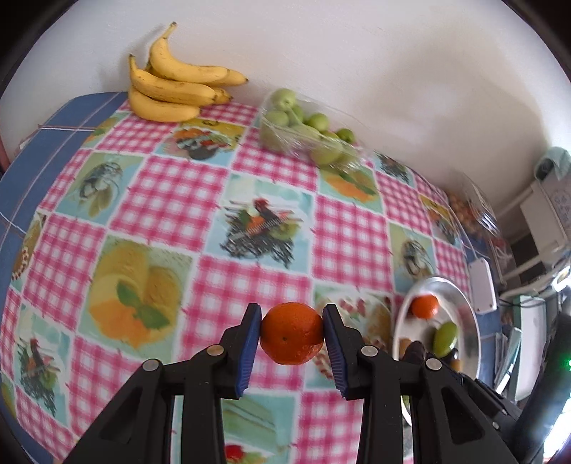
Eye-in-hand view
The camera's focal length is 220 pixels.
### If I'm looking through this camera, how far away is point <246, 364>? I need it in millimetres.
approximately 79 millimetres

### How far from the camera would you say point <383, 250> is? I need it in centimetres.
approximately 29.9 centimetres

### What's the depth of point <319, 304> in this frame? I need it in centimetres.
approximately 23.5 centimetres

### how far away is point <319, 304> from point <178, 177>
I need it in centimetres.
approximately 23.3 centimetres

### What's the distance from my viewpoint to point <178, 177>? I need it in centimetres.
approximately 24.5 centimetres

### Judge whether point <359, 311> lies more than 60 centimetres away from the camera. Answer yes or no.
no

